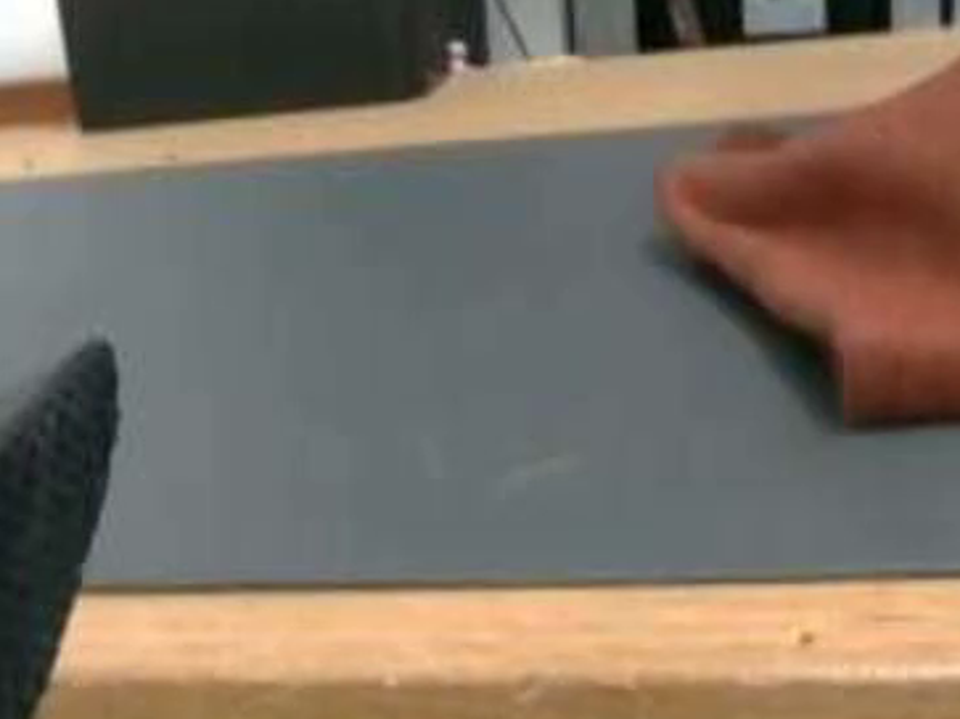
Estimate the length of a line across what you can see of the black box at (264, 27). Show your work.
Real size ≈ 24.2 cm
Opposite edges: (64, 47), (446, 10)
Size in pixels = √((446 - 64)² + (47 - 10)²) = 384 px
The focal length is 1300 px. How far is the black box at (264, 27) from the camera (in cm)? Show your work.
Distance from the camera = focal length × real size / size in pixels = 1300 × 24.2 / 384 = 81.9 cm
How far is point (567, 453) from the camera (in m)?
0.290
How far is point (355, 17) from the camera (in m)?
0.796
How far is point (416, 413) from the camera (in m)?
0.320
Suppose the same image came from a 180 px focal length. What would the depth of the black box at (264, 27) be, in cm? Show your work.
Distance from the camera = focal length × real size / size in pixels = 180 × 24.2 / 384 = 11.3 cm
